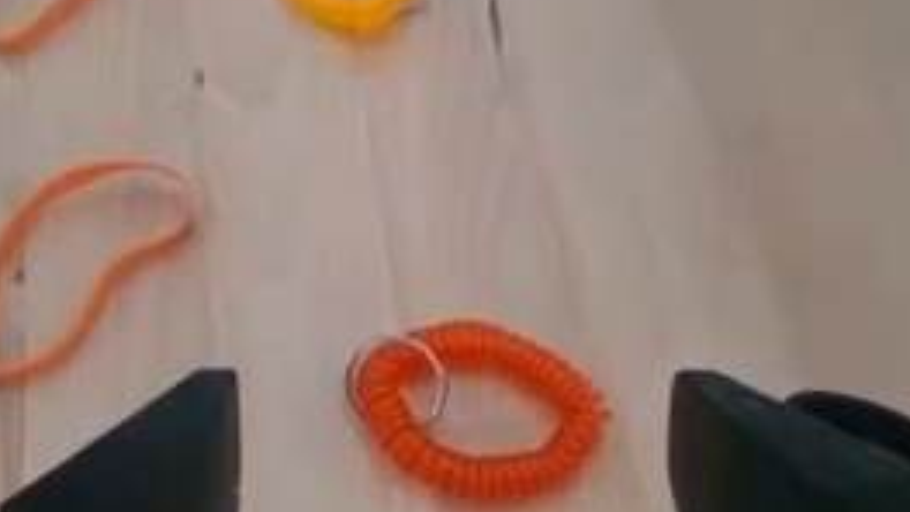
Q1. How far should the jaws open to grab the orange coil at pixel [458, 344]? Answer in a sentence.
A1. Width-wise, the orange coil at pixel [458, 344] comes in at 0.057 m.

